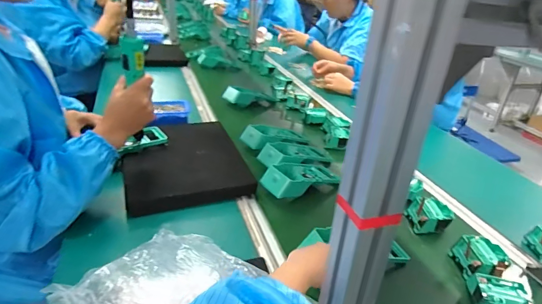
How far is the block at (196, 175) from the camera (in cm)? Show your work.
Edge pixels: (125, 204), (257, 180)
True size ≈ 31.4 cm
Size in the image = √((257 - 125)² + (204 - 180)²) = 134 px
Focal length ≈ 350 px
Distance from the camera = focal length × true size / size in the image = 350 × 31.4 / 134 = 82.0 cm
